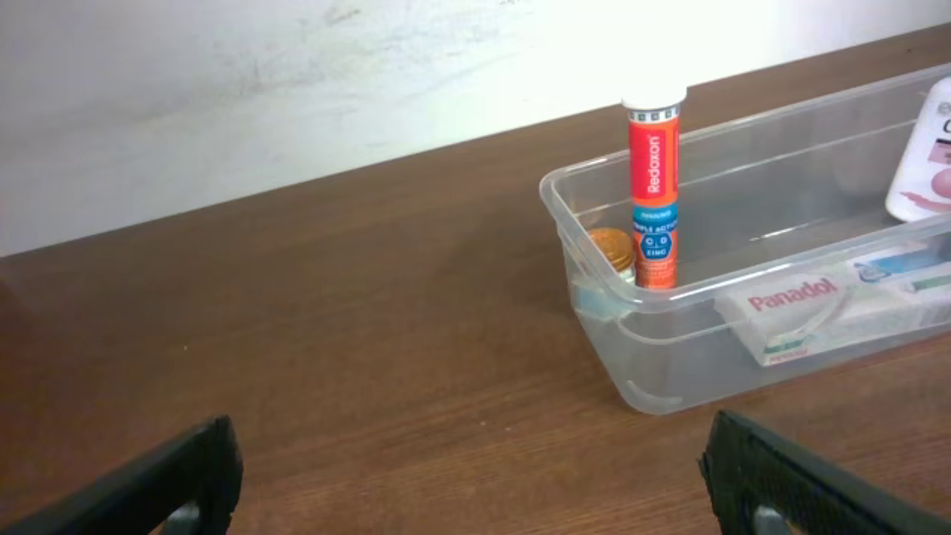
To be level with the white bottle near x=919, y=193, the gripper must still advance 25 centimeters.
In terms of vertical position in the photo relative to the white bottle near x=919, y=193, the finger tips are further down.
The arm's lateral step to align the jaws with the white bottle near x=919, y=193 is 30 centimeters right.
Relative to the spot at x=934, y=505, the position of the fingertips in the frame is higher.
